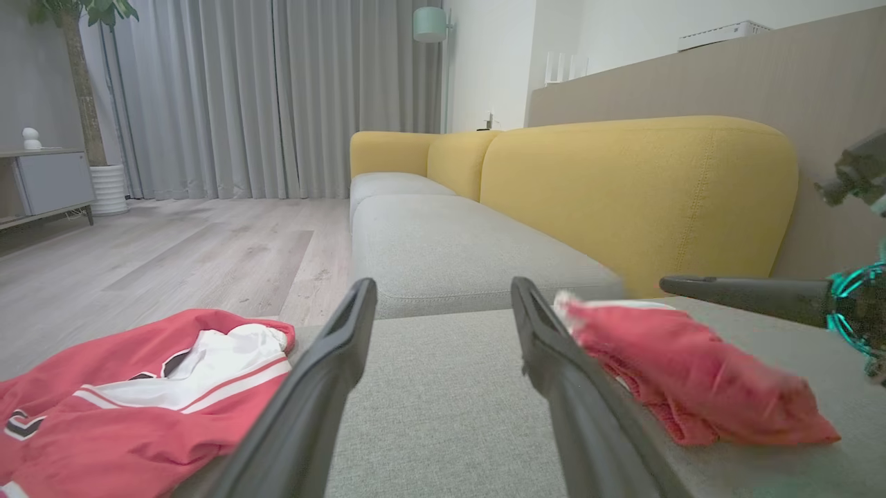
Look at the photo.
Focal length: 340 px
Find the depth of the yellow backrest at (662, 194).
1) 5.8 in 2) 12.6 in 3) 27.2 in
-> 3
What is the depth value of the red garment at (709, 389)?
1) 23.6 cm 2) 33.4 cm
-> 1
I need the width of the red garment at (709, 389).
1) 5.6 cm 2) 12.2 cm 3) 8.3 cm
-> 3
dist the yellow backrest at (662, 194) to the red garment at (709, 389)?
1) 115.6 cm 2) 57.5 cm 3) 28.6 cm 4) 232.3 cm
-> 2
